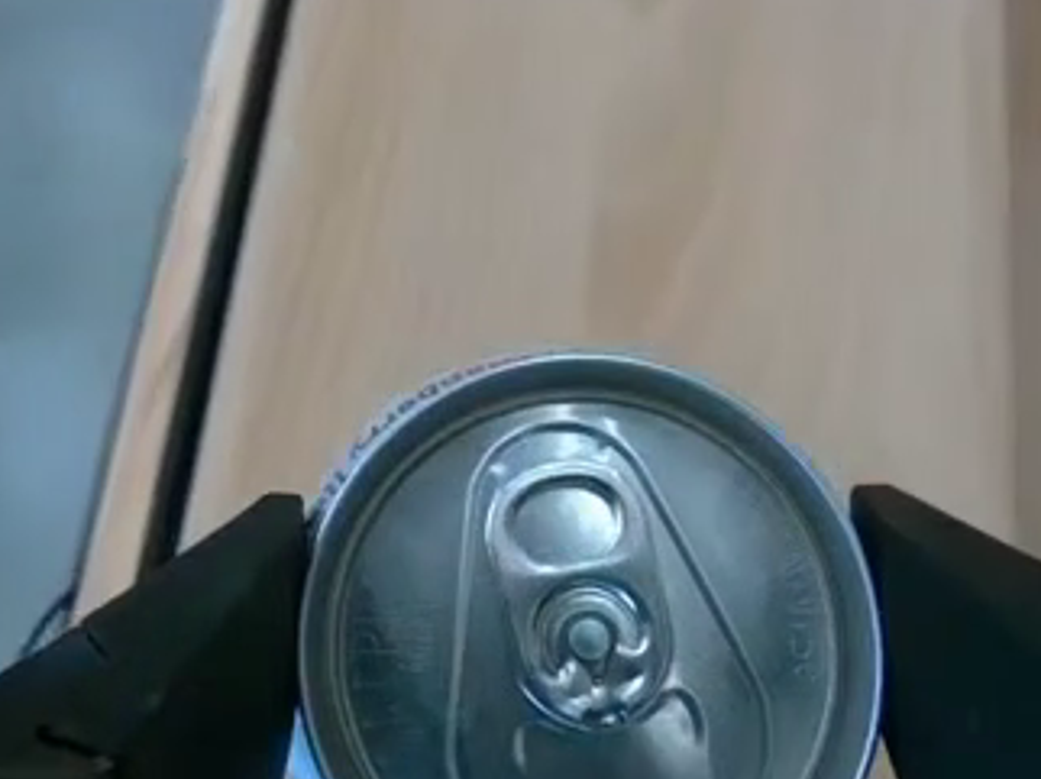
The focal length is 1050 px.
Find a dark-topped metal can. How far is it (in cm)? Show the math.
Position in the image: (586, 738)
Endpoints: (302, 641), (877, 641)
Span in the image = 877 - 302 = 575 px
Real span ≈ 5.0 cm
Distance = focal length × real span / span in the image = 1050 × 5.0 / 575 = 9.1 cm
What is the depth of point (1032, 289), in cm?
29.3
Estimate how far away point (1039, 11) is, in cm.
31.8
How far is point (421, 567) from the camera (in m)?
0.093
